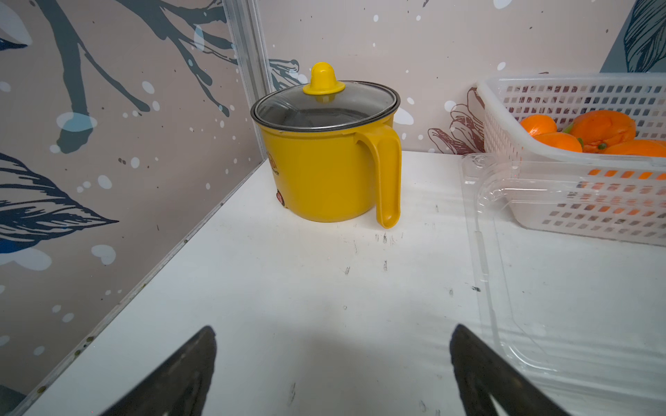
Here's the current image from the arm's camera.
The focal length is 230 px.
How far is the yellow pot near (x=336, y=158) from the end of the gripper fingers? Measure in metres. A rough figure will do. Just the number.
0.16
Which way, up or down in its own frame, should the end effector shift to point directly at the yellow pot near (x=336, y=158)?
up
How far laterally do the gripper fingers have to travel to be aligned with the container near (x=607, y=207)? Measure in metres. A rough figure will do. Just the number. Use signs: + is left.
-0.25
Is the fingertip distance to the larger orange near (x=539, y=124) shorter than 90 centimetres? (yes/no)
Yes
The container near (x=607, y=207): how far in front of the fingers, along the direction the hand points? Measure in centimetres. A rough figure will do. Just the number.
12
